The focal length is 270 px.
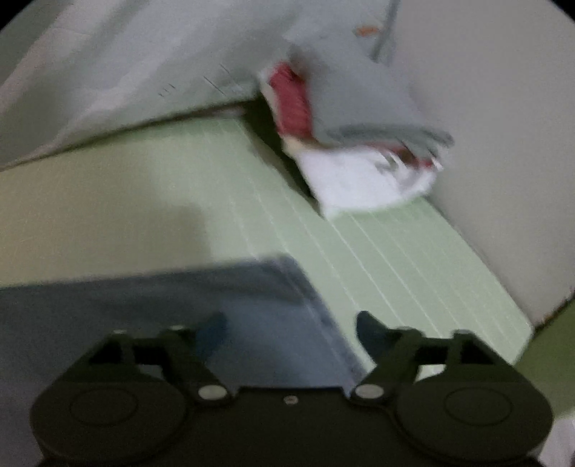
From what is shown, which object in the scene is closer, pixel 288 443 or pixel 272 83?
pixel 288 443

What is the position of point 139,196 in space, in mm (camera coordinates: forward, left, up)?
(302, 199, 68)

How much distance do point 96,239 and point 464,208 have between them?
54.8 cm

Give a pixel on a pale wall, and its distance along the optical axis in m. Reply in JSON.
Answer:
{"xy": [496, 126], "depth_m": 0.299}

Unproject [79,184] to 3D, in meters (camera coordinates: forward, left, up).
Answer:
(0.294, 0.318, 0.096)

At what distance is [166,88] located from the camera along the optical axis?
0.37 meters

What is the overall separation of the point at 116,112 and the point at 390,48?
0.58 m

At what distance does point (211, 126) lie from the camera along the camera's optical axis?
0.51 meters

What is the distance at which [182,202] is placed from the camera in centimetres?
30.8

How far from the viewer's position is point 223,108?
0.55m

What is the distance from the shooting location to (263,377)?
181mm

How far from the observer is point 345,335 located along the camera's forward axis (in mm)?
224

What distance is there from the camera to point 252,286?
24.2cm

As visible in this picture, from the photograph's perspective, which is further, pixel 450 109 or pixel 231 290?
pixel 450 109

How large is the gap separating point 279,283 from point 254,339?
65 millimetres

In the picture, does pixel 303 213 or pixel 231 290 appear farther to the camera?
pixel 303 213

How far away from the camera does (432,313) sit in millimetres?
264

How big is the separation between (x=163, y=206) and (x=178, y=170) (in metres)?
0.09

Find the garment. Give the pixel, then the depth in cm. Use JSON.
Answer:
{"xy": [144, 305], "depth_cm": 19.9}
